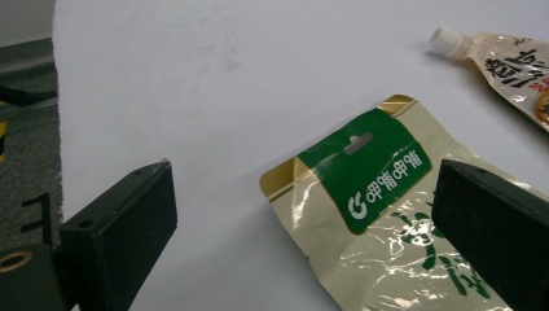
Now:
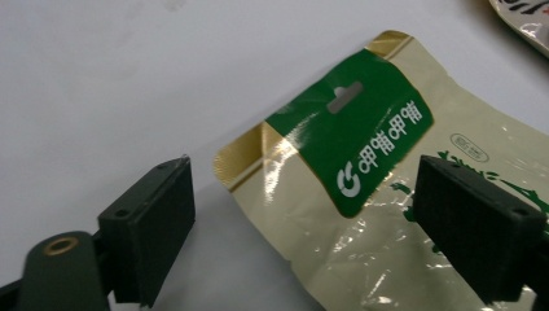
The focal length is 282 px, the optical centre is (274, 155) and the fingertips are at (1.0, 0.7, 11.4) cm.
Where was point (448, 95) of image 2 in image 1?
[445, 147]
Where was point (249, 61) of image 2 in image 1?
[286, 111]
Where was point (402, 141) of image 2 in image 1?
[403, 181]
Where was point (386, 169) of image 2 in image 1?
[389, 201]
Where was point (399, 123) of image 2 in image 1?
[402, 167]
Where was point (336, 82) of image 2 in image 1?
[351, 132]
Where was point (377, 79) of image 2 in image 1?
[385, 131]
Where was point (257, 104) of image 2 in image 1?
[290, 143]
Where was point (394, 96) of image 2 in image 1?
[398, 145]
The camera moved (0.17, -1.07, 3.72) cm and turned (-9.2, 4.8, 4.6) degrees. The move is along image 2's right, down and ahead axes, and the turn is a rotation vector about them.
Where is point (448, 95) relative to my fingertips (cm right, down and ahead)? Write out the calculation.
Same point in image 1: (445, 147)
Lens distortion: small
Corrected for the turn = (445, 147) rotated by (9.2, -4.8, -4.6) degrees = (414, 90)
Disparity in x = 414 − 448 = -34 px
Pixels from centre = 414 − 274 = 140 px
Depth = (focal length × move right − pixels from centre × move ahead) / disparity = (282 × 0.17 − 140 × 3.72) / (-34) = (47.94 − 520.8) / (-34) = -472.86 / (-34) = 13.9 cm
Right of the camera = (x − centre x) × depth / focal length = (448 − 274) × 13.9 / 282 = 8.6 cm
Down from the camera = (y − centre y) × depth / focal length = (95 − 155) × 13.9 / 282 = -3.0 cm
From the fingertips = (right, down, depth) − fingertips = (8.6, -3.0, 13.9) − (1.0, 0.7, 11.4) = (7.6, -3.7, 2.5) cm
Between the fingers? no
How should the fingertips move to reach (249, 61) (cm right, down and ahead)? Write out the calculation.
Same point in image 1: (286, 111)
Lens distortion: small
Corrected for the turn = (286, 111) rotated by (9.2, -4.8, -4.6) degrees = (257, 63)
Disparity in x = 257 − 249 = 8 px, too small to triangulate
Depth by eye ≈ 14.7 cm
Right of the camera = (x − centre x) × depth / focal length = (249 − 274) × 14.7 / 282 = -1.3 cm
Down from the camera = (y − centre y) × depth / focal length = (61 − 155) × 14.7 / 282 = -4.9 cm
From the fingertips = (right, down, depth) − fingertips = (-1.3, -4.9, 14.7) − (1.0, 0.7, 11.4) = (-2.3, -5.6, 3.3) cm
Between the fingers? no
